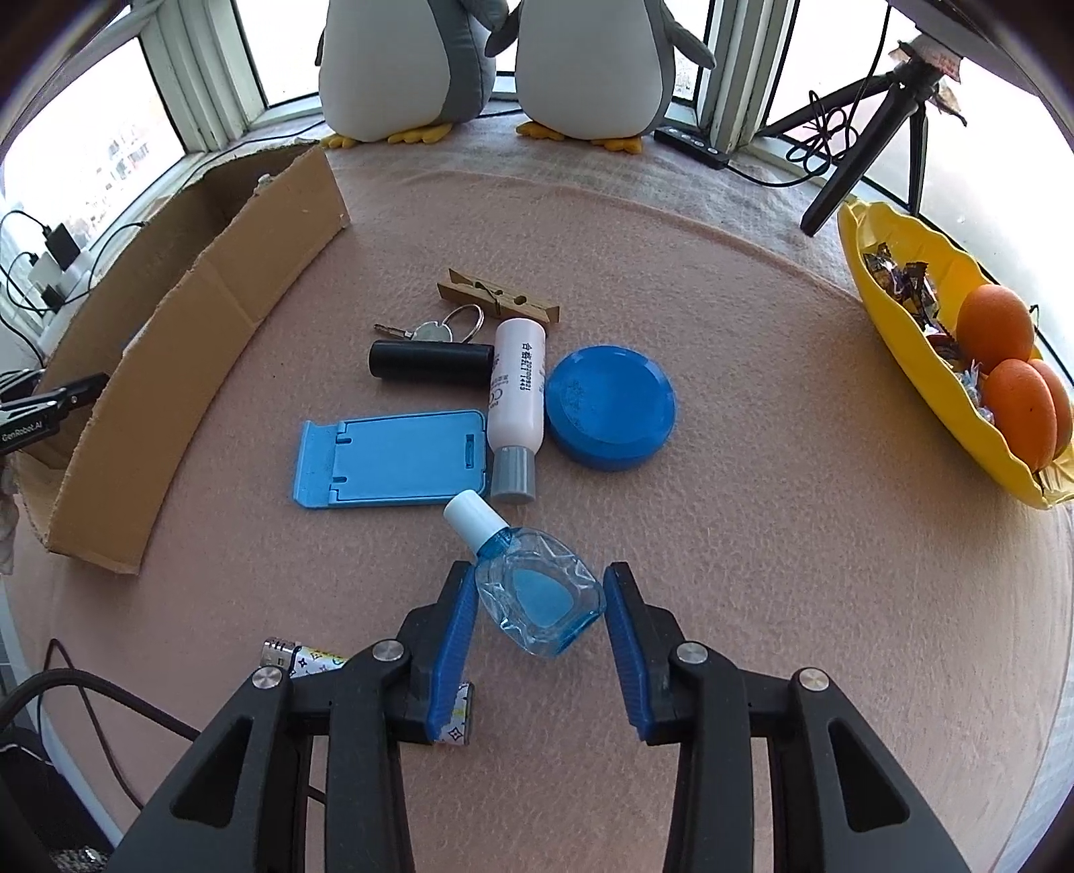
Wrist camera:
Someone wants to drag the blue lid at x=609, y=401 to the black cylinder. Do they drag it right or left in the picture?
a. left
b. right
a. left
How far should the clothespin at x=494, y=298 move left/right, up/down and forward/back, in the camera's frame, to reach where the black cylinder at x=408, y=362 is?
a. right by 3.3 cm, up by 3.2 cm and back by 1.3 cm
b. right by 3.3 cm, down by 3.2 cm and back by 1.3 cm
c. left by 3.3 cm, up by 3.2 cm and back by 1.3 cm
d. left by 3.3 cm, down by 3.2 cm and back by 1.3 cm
d. left by 3.3 cm, down by 3.2 cm and back by 1.3 cm
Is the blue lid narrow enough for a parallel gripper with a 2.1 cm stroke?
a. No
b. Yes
a. No
